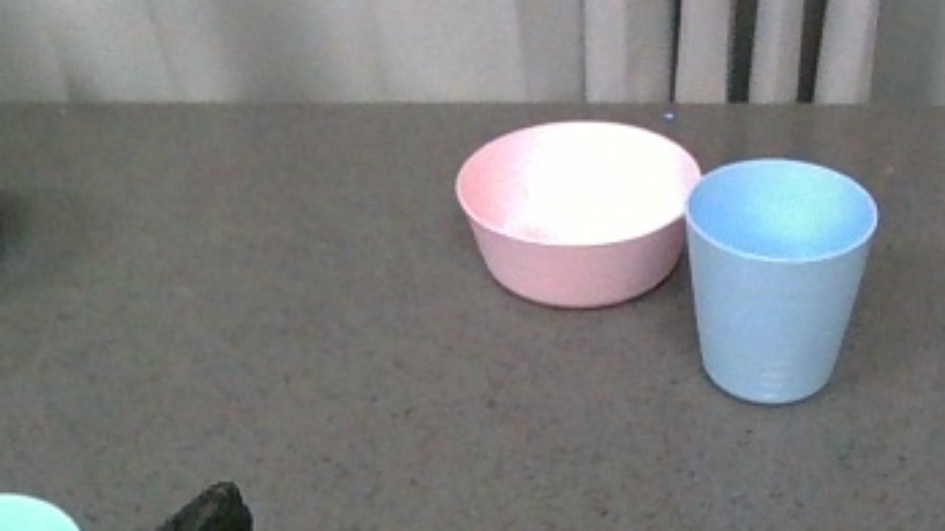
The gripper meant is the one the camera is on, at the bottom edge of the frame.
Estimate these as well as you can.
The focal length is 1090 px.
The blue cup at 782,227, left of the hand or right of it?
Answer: right
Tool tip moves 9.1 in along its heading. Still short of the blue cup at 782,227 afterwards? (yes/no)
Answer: yes
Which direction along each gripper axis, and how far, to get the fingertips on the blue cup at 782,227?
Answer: right by 2.7 in; down by 6.1 in; forward by 13.6 in
